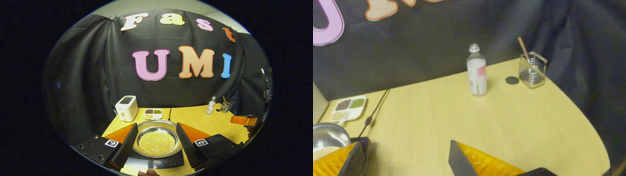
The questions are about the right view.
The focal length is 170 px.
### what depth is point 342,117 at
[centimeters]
About 51.6 cm.

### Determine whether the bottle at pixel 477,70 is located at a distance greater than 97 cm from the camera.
nope

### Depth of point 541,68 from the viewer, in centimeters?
Roughly 57.2 cm.

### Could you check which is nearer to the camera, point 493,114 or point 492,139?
Point 492,139 is nearer the lens.

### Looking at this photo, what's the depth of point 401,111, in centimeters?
The camera is 57.3 cm from point 401,111.

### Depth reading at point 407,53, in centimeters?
Depth: 61.6 cm.

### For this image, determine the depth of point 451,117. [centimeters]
Estimated at 53.7 cm.

